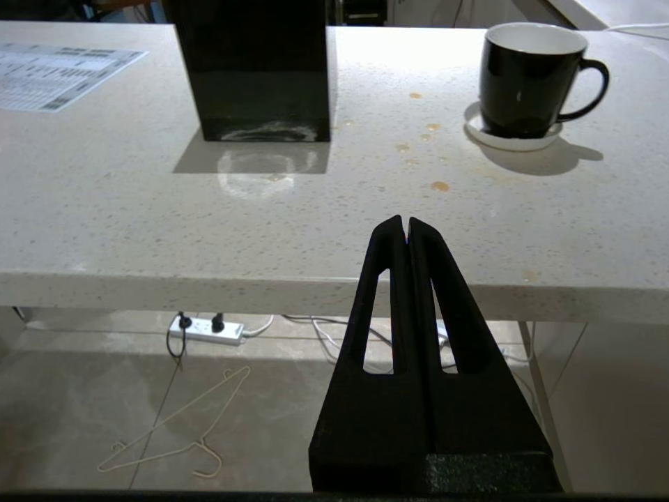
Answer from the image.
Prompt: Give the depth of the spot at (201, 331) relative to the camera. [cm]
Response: Approx. 135.7 cm

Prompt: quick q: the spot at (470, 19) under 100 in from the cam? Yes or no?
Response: Yes

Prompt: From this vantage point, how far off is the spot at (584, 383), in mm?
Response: Approx. 876 mm

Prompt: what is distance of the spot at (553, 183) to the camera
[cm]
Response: Approx. 40.7 cm

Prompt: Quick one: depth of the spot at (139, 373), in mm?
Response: Approx. 1290 mm

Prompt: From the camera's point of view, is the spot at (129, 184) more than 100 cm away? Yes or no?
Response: No

